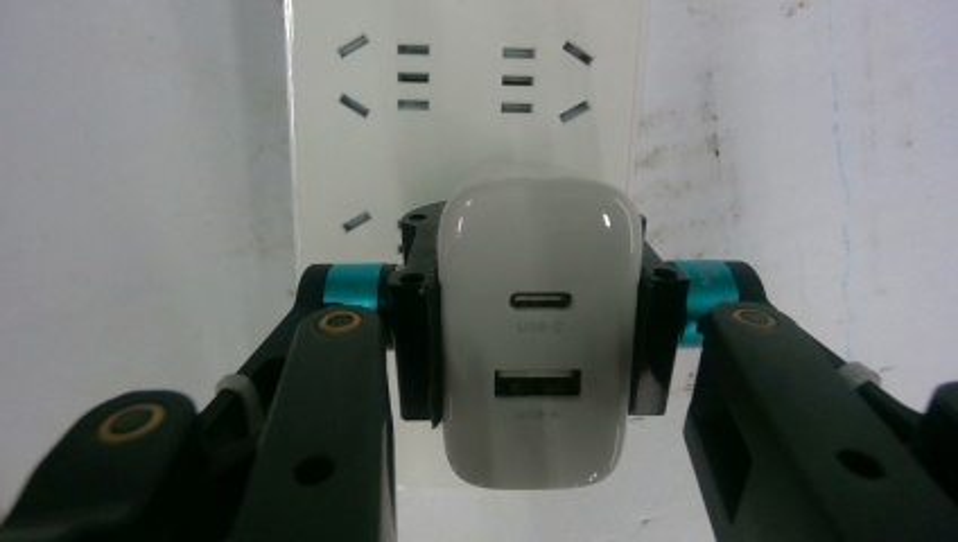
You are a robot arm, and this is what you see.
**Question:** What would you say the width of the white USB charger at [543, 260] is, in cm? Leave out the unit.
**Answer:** 3.3

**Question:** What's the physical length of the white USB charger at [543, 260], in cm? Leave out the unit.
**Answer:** 5.8

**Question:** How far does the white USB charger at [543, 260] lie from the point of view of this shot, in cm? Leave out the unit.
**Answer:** 8.3

